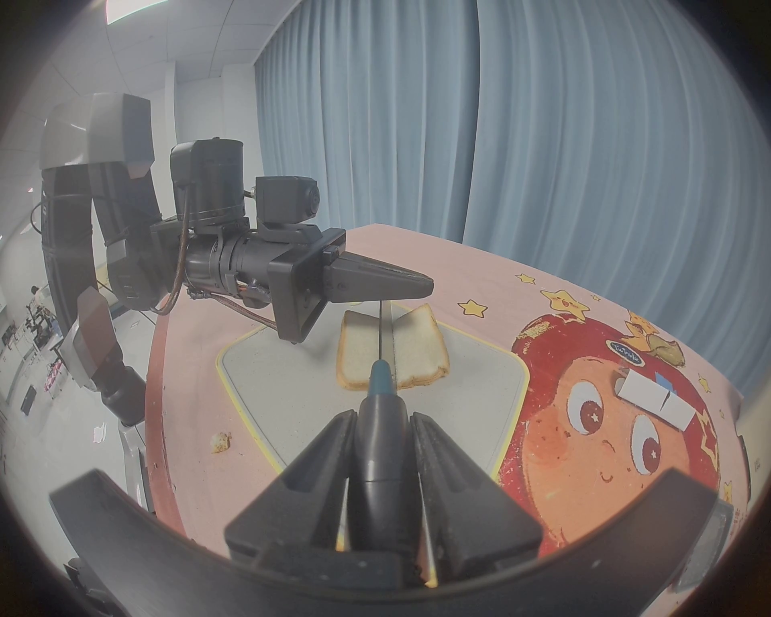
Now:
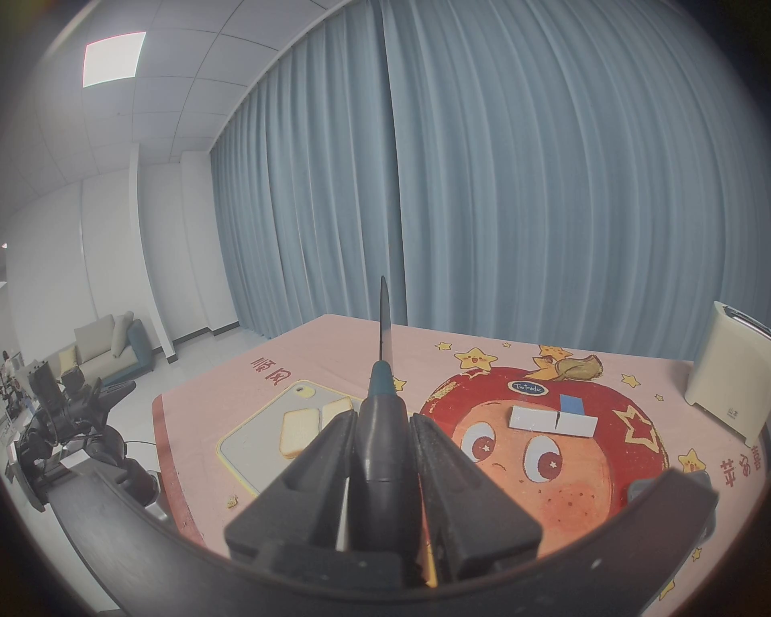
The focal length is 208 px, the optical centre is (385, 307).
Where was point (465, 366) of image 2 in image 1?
[556, 307]
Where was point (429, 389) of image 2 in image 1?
[518, 323]
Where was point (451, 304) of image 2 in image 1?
[515, 244]
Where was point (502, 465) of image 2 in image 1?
[611, 445]
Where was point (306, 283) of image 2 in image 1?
[351, 199]
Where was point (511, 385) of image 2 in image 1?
[609, 344]
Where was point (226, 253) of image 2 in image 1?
[268, 168]
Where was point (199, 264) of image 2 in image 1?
hidden
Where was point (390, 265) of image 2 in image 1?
[453, 187]
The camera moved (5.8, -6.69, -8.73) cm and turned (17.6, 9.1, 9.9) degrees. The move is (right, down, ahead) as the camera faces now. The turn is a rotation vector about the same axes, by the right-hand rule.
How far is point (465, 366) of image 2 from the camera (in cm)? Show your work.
Same point in image 1: (556, 307)
Lens distortion: too large to triangulate
Depth by eye ≈ 36.7 cm
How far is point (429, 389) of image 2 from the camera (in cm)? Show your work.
Same point in image 1: (518, 323)
Lens distortion: too large to triangulate
Depth by eye ≈ 32.3 cm
